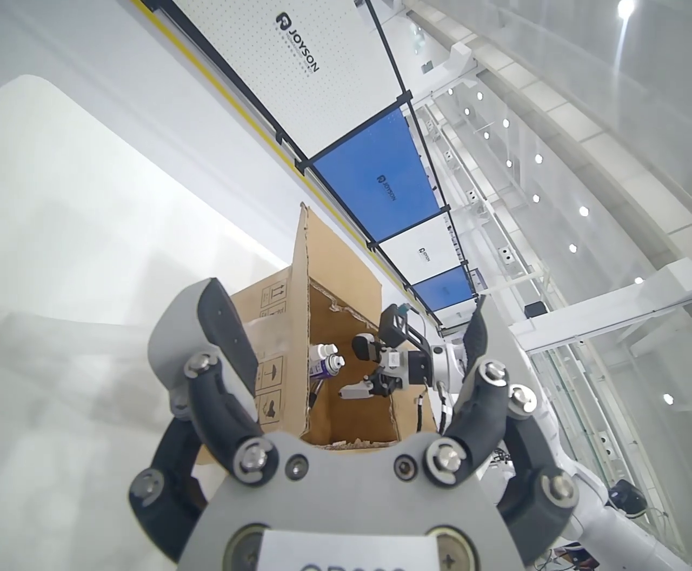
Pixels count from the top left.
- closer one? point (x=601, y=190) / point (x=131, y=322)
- Point (x=131, y=322) is in front.
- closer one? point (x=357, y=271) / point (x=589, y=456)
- Point (x=357, y=271) is in front.
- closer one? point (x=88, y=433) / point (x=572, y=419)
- Point (x=88, y=433) is in front.
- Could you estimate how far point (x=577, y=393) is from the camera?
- 5.65 m, roughly.
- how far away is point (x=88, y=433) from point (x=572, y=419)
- roughly 8.15 m
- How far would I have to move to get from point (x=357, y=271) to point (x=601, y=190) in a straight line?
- About 6.49 m.
